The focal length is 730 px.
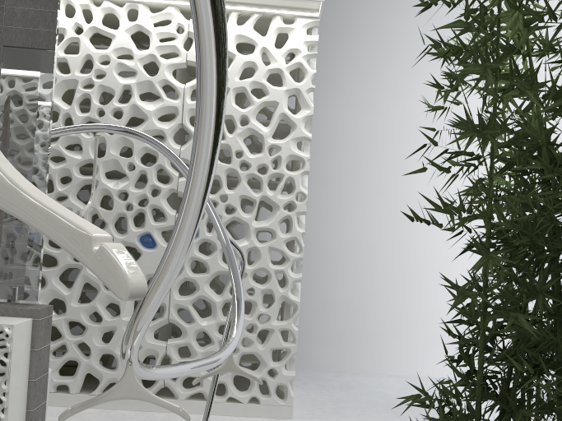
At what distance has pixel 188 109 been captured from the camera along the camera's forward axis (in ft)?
18.6

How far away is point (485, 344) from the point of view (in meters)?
2.90

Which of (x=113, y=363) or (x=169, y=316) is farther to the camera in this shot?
(x=113, y=363)

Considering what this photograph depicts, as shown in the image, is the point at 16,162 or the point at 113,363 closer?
the point at 16,162

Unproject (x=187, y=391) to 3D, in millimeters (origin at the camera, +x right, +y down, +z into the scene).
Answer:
(-720, 1395, 5585)

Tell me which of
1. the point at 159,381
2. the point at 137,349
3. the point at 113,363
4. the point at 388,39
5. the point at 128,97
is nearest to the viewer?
the point at 137,349

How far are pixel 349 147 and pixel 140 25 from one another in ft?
9.83

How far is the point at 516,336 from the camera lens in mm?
2732

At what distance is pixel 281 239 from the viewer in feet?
18.5

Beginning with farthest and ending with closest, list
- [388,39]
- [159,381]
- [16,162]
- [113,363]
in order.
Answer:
[388,39], [113,363], [159,381], [16,162]

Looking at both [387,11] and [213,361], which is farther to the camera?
[387,11]

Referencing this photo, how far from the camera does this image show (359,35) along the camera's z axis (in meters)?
8.01

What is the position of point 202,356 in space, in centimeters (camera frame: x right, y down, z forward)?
(-61, 112, 560)

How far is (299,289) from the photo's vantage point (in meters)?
5.76

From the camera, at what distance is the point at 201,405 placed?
5.57 meters

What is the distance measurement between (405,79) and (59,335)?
175 inches

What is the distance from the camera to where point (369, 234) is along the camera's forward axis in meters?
7.92

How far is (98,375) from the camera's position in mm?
5590

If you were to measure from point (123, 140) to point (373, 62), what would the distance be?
11.1 feet

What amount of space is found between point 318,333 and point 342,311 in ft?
1.18

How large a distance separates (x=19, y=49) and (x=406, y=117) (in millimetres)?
5252

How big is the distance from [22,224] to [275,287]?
2569 millimetres

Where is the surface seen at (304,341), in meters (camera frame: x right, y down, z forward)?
(0.25, 1.42, 7.86)
